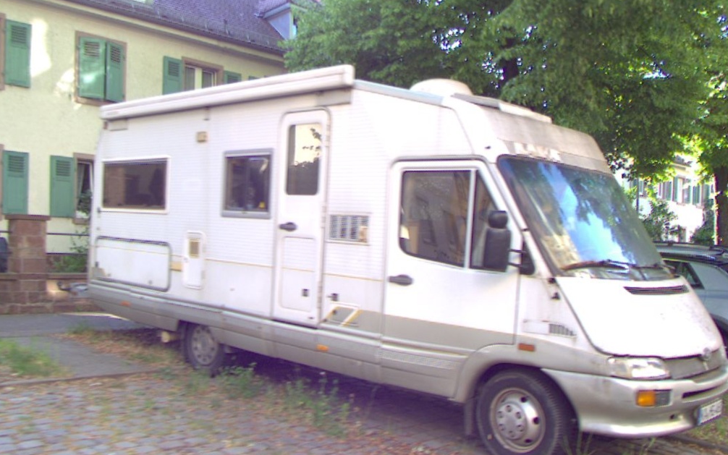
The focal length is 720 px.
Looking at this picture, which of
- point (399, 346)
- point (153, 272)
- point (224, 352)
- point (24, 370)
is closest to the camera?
point (399, 346)

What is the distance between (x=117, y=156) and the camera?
8368 mm

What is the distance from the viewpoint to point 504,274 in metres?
5.15

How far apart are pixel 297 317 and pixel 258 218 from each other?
1021 millimetres

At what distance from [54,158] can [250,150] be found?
10.7m

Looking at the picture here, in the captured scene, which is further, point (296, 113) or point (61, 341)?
point (61, 341)

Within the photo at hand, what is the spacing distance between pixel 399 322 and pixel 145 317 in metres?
3.64

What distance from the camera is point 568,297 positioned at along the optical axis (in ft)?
16.2

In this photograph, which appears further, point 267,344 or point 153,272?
point 153,272

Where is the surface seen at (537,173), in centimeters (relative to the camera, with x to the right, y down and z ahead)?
(120, -35, 528)

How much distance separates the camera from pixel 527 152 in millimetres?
5332

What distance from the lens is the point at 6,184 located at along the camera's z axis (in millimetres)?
14814

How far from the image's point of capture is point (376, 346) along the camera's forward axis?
18.7 feet

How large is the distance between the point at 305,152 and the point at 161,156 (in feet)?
6.75

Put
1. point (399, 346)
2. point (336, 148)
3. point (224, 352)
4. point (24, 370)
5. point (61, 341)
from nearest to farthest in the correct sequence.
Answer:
1. point (399, 346)
2. point (336, 148)
3. point (24, 370)
4. point (224, 352)
5. point (61, 341)

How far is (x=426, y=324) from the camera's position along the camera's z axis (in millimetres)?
5453

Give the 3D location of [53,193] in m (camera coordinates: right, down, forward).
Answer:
(-7.01, -0.76, 15.62)

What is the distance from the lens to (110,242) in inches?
333

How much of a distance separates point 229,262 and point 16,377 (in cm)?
228

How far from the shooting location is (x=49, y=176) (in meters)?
15.6

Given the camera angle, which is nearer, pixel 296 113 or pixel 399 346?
pixel 399 346

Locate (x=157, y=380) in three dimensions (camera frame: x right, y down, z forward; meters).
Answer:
(-2.07, 1.47, 6.95)

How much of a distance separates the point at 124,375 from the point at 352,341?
262cm
